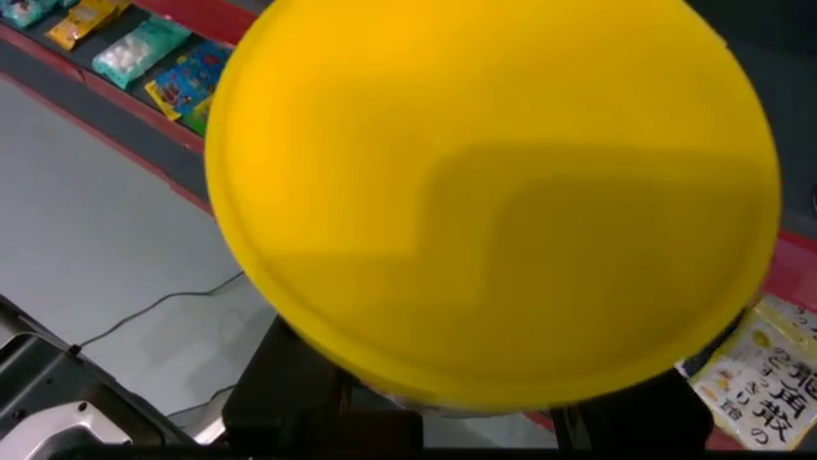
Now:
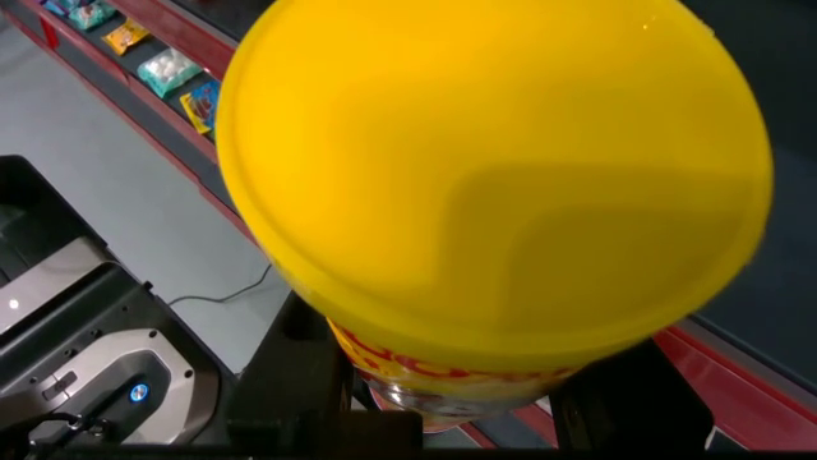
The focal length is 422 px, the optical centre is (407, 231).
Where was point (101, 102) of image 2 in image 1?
[45, 109]
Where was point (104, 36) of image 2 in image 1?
[46, 32]
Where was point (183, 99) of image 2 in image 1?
[148, 87]
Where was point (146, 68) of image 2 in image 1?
[101, 60]
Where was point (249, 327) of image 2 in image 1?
[240, 316]
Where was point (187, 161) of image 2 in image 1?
[151, 159]
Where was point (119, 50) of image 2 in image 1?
[67, 45]
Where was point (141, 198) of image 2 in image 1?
[106, 202]
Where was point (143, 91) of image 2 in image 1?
[102, 85]
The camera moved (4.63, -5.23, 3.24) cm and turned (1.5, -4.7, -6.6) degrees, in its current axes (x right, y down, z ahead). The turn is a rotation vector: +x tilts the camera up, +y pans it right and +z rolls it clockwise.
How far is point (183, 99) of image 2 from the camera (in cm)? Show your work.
Same point in image 1: (148, 87)
Lens distortion: small
With the camera's turn undone = (148, 87) rotated by (-1.5, 4.7, 6.6) degrees = (212, 80)
Shift in x = 212 − 183 = 29 px
Pixels from centre = 212 − 407 = -195 px
Depth = (focal length × move right − pixels from centre × move ahead) / shift = (422 × 4.63 − (-195) × 3.24) / 29 = (1953.86 − (-631.8)) / 29 = 2585.66 / 29 = 89.2 cm
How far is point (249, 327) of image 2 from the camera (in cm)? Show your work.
Same point in image 1: (240, 316)
Lens distortion: small
With the camera's turn undone = (240, 316) rotated by (-1.5, 4.7, 6.6) degrees = (269, 308)
Shift in x = 269 − 249 = 20 px
Pixels from centre = 269 − 407 = -138 px
Depth = (focal length × move right − pixels from centre × move ahead) / shift = (422 × 4.63 − (-138) × 3.24) / 20 = (1953.86 − (-447.12)) / 20 = 2400.98 / 20 = 120.0 cm
